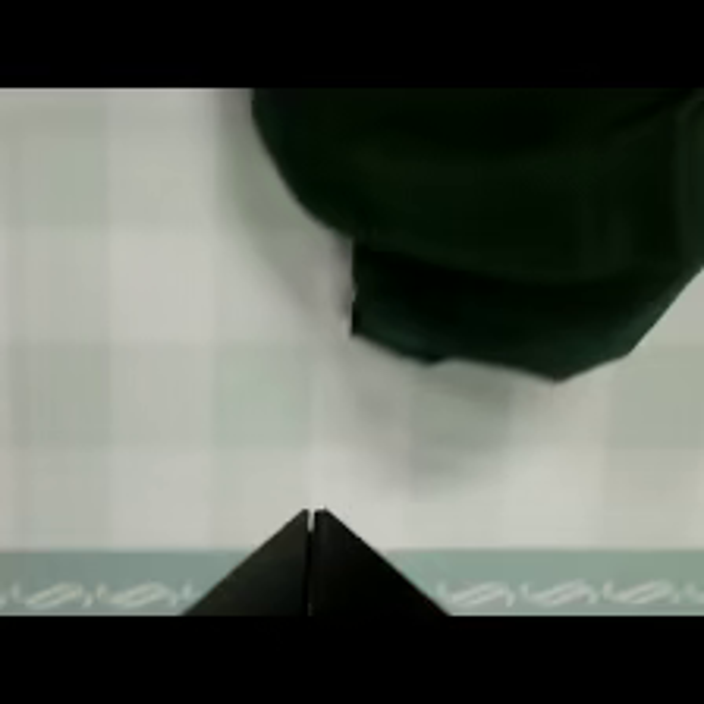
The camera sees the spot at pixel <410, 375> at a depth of 29.4cm.
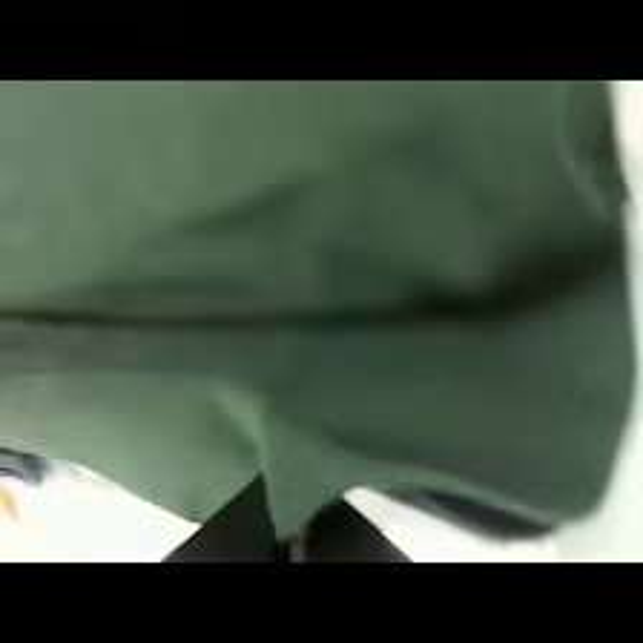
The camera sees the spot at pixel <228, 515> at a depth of 15.3cm.
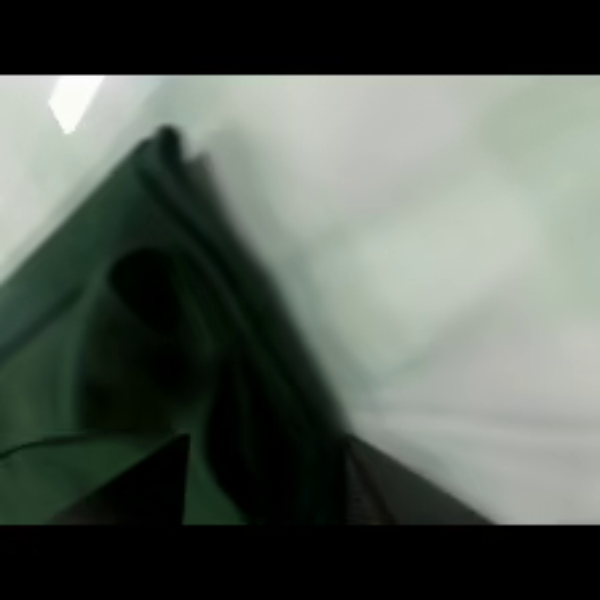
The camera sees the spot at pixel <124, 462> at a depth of 29.7cm.
